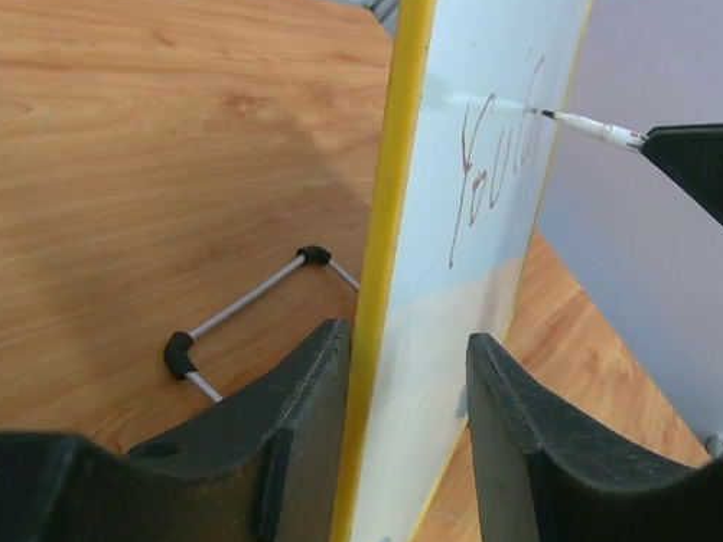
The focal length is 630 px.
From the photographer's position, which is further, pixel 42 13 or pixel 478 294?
pixel 42 13

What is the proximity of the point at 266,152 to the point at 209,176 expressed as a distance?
0.068m

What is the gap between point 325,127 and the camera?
1.776ft

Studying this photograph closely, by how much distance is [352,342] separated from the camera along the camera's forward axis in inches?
5.64

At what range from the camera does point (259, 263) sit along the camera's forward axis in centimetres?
39.0

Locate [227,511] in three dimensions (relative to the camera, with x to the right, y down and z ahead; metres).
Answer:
(-0.011, 0.020, 0.054)

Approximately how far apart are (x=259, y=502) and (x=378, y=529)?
14.1cm

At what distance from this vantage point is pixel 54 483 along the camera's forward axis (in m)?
0.035

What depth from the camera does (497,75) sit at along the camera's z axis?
173 mm

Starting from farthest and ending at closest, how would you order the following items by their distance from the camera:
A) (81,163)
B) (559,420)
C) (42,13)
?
(42,13) > (81,163) > (559,420)

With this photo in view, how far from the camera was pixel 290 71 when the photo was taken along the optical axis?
1.840 ft

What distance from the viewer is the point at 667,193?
0.730 metres

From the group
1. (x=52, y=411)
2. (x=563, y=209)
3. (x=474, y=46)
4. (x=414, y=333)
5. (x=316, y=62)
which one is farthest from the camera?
(x=563, y=209)

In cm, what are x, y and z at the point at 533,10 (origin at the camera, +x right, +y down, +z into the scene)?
(5.4, -8.2, 19.1)

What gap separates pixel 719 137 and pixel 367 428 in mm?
230

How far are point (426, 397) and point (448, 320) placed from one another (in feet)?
0.084

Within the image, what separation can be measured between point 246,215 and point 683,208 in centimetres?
56.3

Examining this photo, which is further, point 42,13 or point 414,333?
point 42,13

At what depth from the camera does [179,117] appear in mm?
418

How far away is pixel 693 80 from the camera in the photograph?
0.683 metres

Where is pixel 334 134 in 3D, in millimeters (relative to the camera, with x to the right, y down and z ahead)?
(-23, -119, 545)

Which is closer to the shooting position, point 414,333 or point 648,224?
point 414,333
